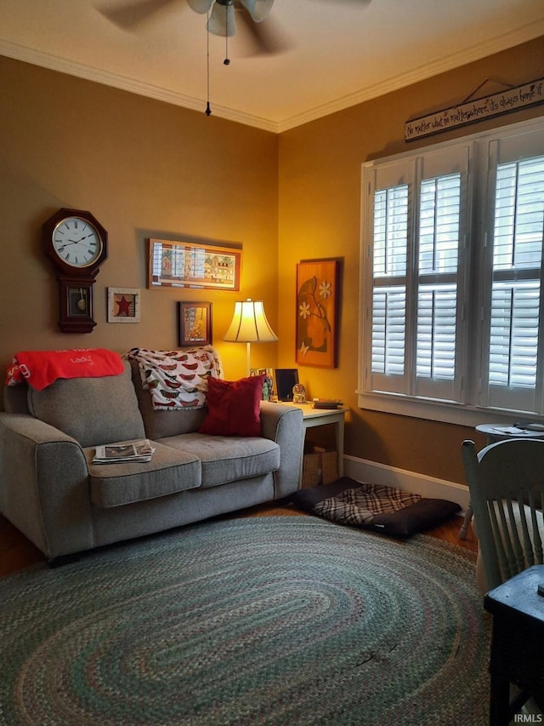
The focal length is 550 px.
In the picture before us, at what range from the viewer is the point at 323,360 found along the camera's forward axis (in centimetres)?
416

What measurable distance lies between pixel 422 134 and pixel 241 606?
9.53 ft

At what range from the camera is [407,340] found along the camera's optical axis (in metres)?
3.50

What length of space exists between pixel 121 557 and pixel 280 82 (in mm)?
3068

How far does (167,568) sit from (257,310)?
2019 mm

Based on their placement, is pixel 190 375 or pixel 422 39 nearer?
pixel 422 39

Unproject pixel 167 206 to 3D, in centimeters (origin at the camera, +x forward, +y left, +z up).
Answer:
(387, 74, 111)

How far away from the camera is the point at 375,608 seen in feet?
7.39

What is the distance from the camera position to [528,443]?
132 centimetres

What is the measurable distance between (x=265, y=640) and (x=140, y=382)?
192 centimetres

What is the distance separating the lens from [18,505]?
277cm

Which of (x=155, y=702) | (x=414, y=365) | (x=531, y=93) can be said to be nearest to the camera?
(x=155, y=702)

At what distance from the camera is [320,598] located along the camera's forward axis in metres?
2.33

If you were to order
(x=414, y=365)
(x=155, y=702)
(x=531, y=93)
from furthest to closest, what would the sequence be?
(x=414, y=365) > (x=531, y=93) > (x=155, y=702)

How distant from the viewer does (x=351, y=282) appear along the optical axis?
3924 mm

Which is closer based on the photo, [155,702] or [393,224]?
[155,702]

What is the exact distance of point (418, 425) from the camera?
355 cm

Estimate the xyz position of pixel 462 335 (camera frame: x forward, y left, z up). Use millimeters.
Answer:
(3211, -1123, 160)

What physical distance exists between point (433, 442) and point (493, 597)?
2.57 meters

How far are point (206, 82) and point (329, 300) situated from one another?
1.70 m

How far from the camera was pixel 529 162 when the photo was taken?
290 centimetres

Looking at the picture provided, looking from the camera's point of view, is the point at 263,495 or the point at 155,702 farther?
the point at 263,495

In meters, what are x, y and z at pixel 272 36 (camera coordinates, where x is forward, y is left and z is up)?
(2.96, 0.00, 1.77)
